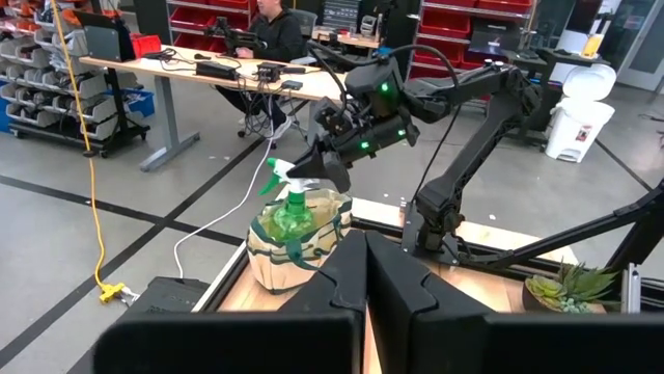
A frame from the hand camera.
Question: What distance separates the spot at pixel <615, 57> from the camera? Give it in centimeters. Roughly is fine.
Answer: ~506 cm.

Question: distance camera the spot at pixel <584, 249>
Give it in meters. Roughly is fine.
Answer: ~2.16 m.

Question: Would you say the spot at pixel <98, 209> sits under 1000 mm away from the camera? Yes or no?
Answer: No.

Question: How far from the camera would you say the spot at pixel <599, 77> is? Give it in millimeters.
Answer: ~3321 mm.

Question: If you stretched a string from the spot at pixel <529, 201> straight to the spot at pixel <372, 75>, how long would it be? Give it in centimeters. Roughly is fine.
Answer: ~280 cm.

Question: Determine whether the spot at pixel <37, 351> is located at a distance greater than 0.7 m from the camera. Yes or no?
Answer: Yes.

